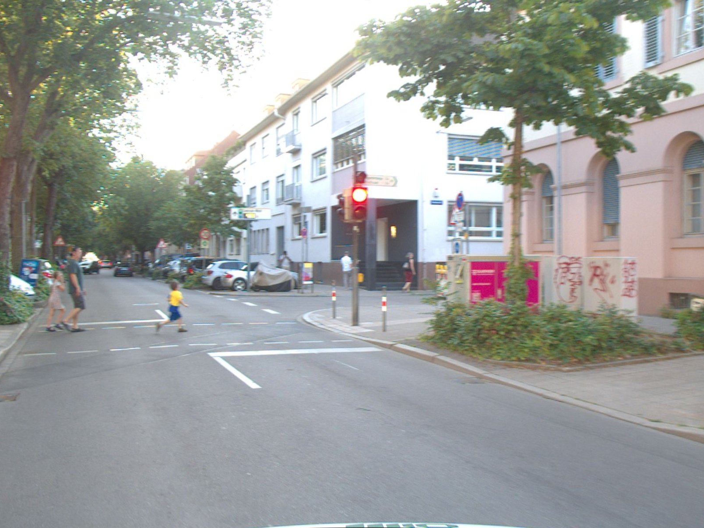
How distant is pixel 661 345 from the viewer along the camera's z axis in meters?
11.0

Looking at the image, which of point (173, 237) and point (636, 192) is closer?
point (636, 192)

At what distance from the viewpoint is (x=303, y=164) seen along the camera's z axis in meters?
42.5

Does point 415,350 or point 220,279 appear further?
point 220,279

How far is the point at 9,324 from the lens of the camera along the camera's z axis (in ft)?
54.8

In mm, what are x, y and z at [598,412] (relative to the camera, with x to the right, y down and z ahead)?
(2678, 1544, 7686)

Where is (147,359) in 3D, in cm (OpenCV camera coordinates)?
(-332, 148, 1163)

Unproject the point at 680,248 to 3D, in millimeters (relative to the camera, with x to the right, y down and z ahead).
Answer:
(7433, -341, 15930)

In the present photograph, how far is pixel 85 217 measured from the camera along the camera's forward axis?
5502cm

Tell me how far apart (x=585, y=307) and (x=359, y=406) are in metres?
5.93

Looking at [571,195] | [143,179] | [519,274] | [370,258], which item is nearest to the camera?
[519,274]

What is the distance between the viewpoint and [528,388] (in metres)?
9.18

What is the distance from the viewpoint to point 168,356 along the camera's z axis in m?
12.0

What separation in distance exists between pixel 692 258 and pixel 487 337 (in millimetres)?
7090

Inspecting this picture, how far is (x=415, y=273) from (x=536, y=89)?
20.6m

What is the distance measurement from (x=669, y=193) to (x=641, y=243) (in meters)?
1.31

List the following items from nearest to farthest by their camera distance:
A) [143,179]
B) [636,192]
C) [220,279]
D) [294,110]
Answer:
1. [636,192]
2. [220,279]
3. [294,110]
4. [143,179]

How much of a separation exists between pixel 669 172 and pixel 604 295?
3.96m

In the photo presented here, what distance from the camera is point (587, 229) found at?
1856 centimetres

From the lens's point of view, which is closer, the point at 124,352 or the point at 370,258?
the point at 124,352

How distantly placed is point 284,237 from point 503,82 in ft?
125

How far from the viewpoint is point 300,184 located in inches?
1709

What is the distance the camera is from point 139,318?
19074 millimetres
